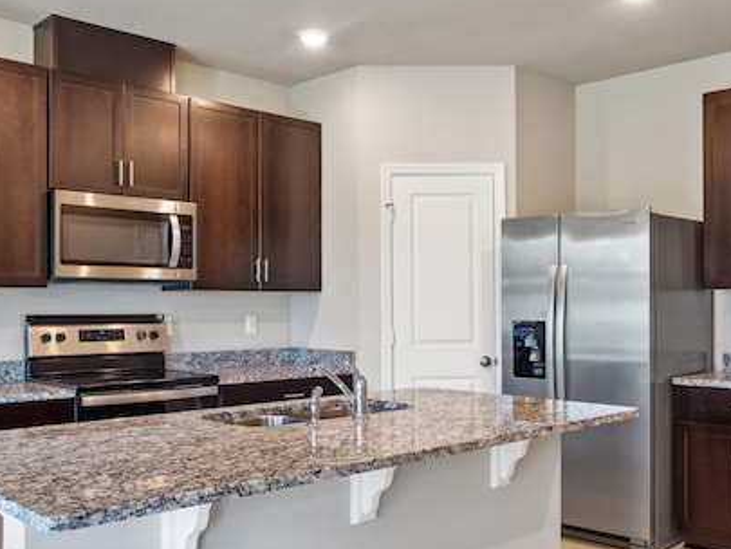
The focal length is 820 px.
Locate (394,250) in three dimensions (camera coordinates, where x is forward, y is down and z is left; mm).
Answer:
(4744, -139, -168)

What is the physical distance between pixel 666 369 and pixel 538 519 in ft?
4.94

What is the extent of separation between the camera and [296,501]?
2.17 m

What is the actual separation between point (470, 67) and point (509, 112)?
0.35 m

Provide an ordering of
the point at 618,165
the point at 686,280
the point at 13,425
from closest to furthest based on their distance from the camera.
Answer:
the point at 13,425
the point at 686,280
the point at 618,165

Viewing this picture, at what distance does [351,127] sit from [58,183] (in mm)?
1695

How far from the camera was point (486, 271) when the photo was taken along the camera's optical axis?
4682 millimetres

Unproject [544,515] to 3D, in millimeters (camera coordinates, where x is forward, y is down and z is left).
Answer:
(2927, 873, -648)

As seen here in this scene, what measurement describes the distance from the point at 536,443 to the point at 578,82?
2.99 m

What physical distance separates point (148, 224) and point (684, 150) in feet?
9.89

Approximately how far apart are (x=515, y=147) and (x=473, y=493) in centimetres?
257

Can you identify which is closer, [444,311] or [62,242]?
[62,242]

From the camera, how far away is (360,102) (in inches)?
188

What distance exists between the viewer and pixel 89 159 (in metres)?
4.00

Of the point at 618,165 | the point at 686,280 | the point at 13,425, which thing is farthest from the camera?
the point at 618,165

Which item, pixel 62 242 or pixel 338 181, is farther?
pixel 338 181

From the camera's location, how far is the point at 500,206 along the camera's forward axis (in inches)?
185

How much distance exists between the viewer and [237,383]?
4245mm

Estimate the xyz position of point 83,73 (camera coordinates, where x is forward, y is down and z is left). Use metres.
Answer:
(4.07, -0.97, 1.36)

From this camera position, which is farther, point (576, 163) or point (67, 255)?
point (576, 163)

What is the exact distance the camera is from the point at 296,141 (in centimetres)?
488

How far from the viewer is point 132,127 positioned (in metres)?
4.15

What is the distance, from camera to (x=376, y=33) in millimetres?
4223
